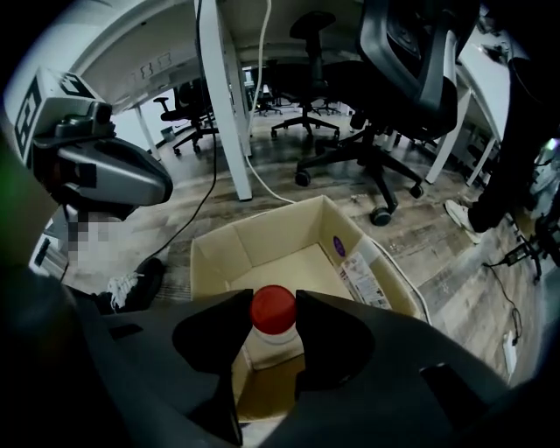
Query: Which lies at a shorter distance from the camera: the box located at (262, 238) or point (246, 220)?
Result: point (246, 220)
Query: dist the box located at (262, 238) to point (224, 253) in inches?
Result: 3.4 inches
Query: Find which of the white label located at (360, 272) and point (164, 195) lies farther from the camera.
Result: the white label located at (360, 272)
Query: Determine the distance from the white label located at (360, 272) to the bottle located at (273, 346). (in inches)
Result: 9.3 inches
